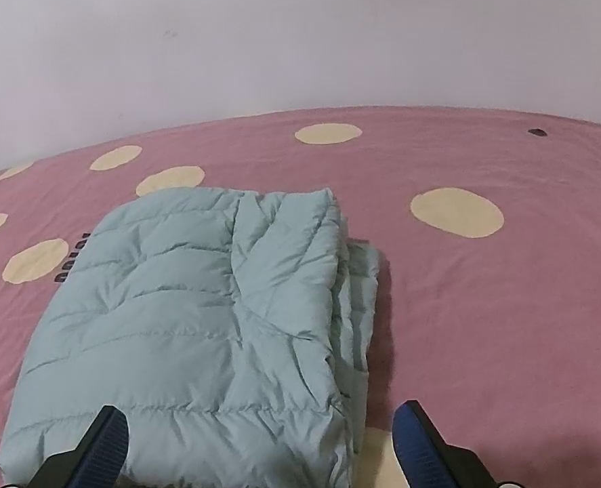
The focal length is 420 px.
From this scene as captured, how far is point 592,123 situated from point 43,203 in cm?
92.4

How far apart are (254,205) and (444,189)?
234 millimetres

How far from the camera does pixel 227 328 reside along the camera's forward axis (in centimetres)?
21.6

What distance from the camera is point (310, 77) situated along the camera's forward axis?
0.68m

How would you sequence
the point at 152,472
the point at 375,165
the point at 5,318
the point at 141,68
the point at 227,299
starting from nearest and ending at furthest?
the point at 152,472, the point at 227,299, the point at 5,318, the point at 375,165, the point at 141,68

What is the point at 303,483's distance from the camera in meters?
0.16

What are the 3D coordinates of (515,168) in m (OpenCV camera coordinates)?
(0.265, -0.101, 0.467)

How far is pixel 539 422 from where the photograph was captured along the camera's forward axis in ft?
0.69

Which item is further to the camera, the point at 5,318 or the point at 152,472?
the point at 5,318

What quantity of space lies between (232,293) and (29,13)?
2.677ft

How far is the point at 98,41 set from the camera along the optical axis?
2.201ft

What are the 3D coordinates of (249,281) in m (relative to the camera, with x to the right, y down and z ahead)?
(-0.031, 0.022, 0.251)

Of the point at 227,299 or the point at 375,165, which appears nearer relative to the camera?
the point at 227,299

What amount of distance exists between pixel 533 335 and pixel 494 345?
0.115ft

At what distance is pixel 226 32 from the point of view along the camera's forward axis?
0.65 meters

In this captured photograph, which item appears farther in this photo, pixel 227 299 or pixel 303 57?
pixel 303 57

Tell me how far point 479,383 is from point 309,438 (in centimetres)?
13.2

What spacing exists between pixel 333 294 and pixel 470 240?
7.23 inches

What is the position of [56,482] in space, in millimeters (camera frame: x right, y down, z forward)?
(-53, 51, 69)

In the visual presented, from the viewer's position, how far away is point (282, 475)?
159 mm

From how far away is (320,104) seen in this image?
705 mm

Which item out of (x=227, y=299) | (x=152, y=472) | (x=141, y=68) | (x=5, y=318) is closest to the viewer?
(x=152, y=472)

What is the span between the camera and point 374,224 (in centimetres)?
39.8
